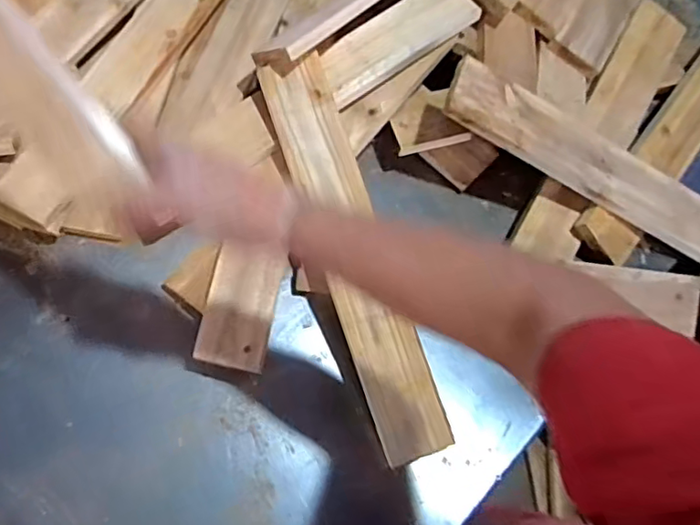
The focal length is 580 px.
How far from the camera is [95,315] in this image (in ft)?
2.261

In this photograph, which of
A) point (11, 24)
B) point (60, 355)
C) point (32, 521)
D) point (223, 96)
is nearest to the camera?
point (11, 24)

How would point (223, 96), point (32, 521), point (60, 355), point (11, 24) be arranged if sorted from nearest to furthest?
1. point (11, 24)
2. point (32, 521)
3. point (60, 355)
4. point (223, 96)

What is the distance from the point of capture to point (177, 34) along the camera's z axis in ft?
2.544

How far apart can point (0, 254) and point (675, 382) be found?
726mm

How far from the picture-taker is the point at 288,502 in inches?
25.48

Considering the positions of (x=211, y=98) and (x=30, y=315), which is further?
(x=211, y=98)

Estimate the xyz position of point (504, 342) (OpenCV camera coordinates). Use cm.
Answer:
(10.1, 5.3, 41.1)

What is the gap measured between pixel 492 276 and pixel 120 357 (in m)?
0.474

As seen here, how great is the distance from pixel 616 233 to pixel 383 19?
0.428m

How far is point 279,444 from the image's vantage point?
667 millimetres

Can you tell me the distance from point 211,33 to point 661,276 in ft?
2.271

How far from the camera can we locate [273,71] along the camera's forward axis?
71.2cm

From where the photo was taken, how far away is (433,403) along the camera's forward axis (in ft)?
2.256

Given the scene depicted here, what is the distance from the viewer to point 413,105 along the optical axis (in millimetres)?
827

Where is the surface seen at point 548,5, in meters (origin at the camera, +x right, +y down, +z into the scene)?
(0.293, -0.389, 0.897)

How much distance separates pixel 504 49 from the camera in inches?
33.00

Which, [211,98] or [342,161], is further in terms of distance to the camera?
[211,98]

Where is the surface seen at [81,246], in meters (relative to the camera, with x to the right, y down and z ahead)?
(-0.351, -0.021, 0.714)

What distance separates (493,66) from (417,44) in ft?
0.394

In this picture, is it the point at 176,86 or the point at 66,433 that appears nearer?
the point at 66,433

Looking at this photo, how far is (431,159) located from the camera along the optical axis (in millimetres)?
849

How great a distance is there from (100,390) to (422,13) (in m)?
0.638
